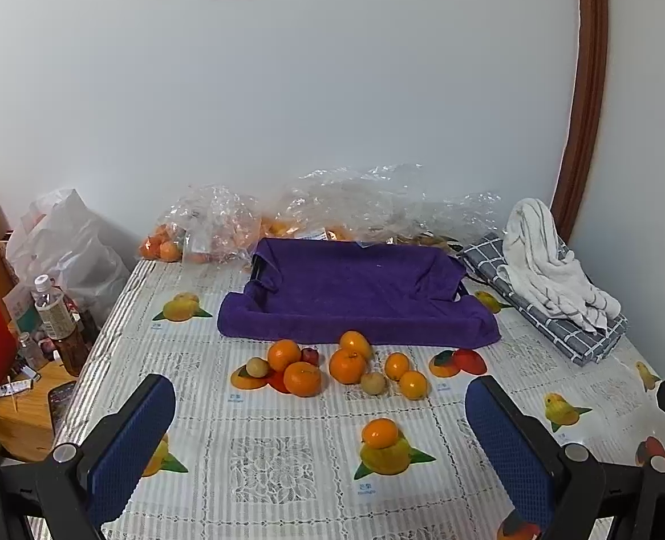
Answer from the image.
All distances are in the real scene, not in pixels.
Pixel (128, 348) and pixel (39, 219) are 459mm apart.
The distance from the camera to pixel (94, 298) is 563mm.
Of the two, pixel (482, 454) and pixel (375, 243), the farther is pixel (375, 243).
The depth of pixel (62, 102) is 496mm.
Pixel (128, 348) has a depth from the camera of 397mm.
Of pixel (133, 30) and pixel (39, 219), the more remote from the camera is pixel (39, 219).
